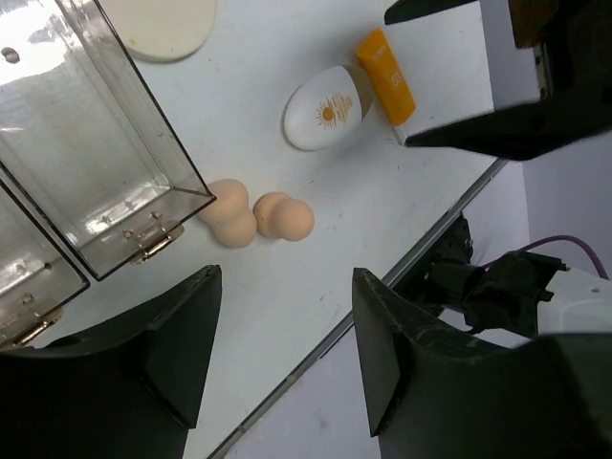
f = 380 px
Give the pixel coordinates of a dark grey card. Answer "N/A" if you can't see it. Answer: N/A
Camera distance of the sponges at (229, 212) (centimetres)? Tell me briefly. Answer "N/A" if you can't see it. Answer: Roughly 27 centimetres.
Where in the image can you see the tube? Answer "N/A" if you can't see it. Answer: (385, 75)
